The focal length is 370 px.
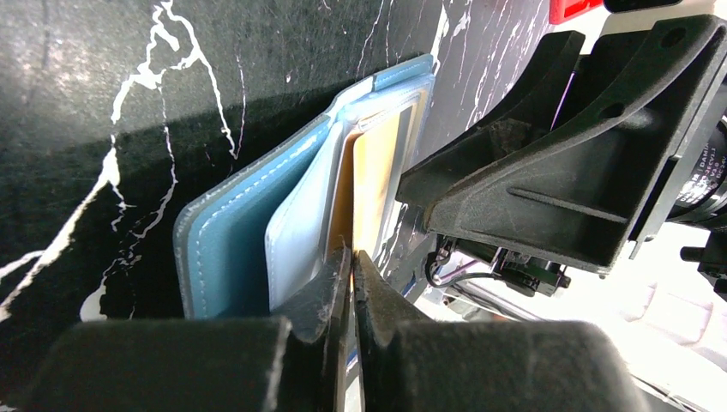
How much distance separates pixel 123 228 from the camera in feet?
0.258

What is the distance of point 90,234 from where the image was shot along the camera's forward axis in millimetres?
73

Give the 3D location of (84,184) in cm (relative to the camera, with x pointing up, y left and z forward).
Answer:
(0.5, 5.0, 6.8)

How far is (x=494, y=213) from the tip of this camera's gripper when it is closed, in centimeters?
6.0

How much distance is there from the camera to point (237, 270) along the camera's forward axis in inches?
3.81

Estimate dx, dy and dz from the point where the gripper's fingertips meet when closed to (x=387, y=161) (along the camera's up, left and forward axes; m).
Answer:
(0.038, -0.015, 0.005)

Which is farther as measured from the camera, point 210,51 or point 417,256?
point 417,256

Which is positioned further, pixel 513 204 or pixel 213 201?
pixel 513 204

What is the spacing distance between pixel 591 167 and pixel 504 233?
0.146 ft

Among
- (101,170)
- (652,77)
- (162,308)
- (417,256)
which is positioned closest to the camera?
(101,170)

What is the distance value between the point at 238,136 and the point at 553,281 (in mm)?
459

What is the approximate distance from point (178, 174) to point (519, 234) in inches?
5.22

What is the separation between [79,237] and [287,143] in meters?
0.053

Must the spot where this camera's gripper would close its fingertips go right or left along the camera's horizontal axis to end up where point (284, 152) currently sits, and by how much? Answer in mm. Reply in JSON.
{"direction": "left", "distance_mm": 18}

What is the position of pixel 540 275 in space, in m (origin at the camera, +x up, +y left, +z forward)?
(-0.081, -0.228, 0.457)

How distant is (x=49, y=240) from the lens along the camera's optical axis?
0.067m

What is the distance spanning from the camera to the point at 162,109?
7.5cm

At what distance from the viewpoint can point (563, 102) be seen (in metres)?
0.195

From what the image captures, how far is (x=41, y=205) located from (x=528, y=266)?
0.493 meters

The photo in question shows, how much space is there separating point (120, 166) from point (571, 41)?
20.3 centimetres

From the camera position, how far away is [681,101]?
0.444ft

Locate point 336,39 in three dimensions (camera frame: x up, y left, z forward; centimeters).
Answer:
(5.3, 0.6, 11.5)

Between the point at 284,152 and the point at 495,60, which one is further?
the point at 495,60

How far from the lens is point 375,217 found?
0.543 feet

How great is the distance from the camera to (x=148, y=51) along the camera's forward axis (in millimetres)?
68

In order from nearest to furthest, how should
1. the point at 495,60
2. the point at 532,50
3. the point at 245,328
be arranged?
the point at 245,328, the point at 495,60, the point at 532,50

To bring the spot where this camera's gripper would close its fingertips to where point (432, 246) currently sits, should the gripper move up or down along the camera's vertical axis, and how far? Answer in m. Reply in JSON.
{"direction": "down", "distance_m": 0.027}
